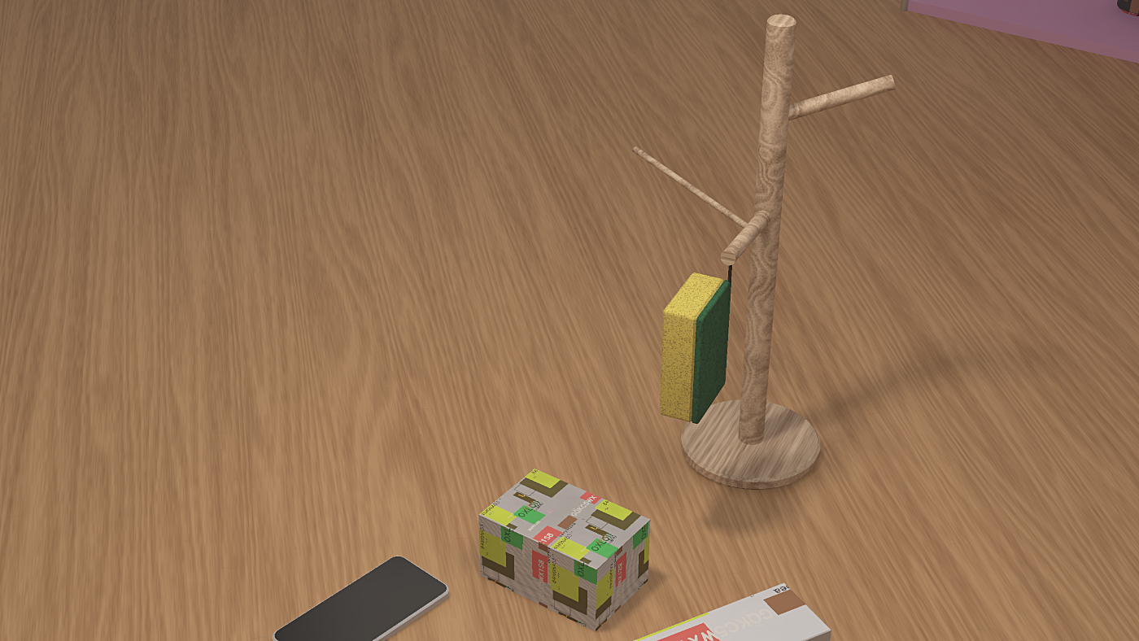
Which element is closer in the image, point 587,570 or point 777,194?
point 587,570

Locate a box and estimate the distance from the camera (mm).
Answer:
[565,548], 1441 mm

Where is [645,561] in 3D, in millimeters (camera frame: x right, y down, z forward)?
(66, 209, 1496)

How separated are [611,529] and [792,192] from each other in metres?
0.79

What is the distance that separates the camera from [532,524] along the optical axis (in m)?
1.47

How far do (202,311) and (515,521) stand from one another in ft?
1.90

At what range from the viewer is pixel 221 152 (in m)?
2.22

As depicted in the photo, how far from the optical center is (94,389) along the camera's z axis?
176.1cm

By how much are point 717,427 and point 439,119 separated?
2.587ft

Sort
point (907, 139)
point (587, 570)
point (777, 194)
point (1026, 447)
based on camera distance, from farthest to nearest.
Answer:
point (907, 139) > point (1026, 447) > point (777, 194) > point (587, 570)

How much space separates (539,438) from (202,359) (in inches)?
15.03

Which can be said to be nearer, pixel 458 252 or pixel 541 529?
pixel 541 529

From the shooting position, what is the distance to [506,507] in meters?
1.49

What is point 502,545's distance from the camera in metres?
1.48

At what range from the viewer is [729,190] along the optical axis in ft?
7.01

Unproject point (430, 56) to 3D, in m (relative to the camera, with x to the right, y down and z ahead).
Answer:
(-0.200, -0.380, 2.482)

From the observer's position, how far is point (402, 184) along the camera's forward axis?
214.6 cm

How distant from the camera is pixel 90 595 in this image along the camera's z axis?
4.903ft
